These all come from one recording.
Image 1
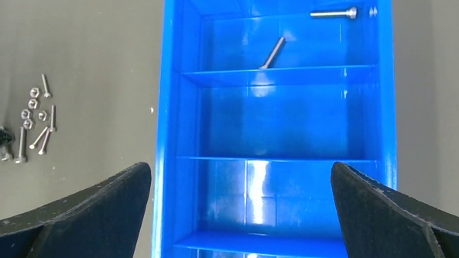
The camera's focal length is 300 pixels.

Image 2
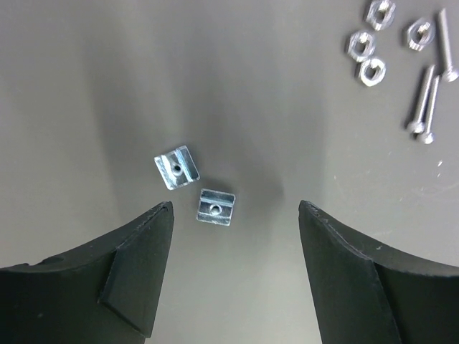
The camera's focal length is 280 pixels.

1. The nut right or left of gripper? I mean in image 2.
right
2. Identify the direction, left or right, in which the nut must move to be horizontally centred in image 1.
right
